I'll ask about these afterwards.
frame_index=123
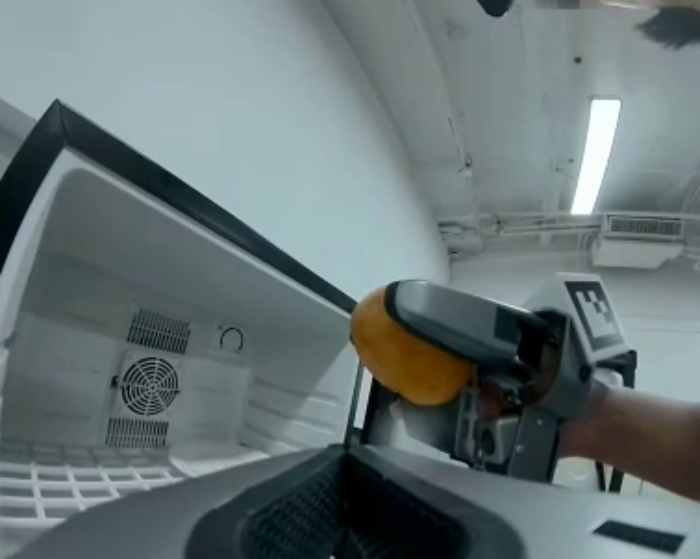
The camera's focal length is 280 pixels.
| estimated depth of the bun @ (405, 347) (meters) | 0.156 |
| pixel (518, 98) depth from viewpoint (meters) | 1.702 |
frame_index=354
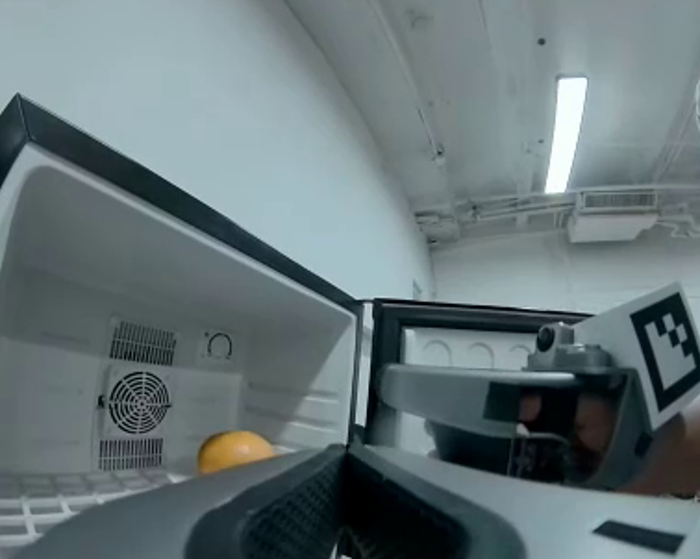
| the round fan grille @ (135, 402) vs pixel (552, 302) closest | round fan grille @ (135, 402) |
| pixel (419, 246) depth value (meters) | 3.026 |
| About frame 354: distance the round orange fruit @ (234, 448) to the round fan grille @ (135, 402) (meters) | 0.148 |
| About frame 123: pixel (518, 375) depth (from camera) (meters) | 0.147 |
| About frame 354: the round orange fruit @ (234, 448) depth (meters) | 0.262 |
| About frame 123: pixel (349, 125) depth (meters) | 1.500 |
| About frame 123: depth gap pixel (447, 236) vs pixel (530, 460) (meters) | 3.056 |
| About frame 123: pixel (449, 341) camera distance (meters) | 0.138 |
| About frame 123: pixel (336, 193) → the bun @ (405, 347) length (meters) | 1.310 |
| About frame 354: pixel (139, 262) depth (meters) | 0.206 |
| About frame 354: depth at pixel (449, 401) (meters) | 0.127 |
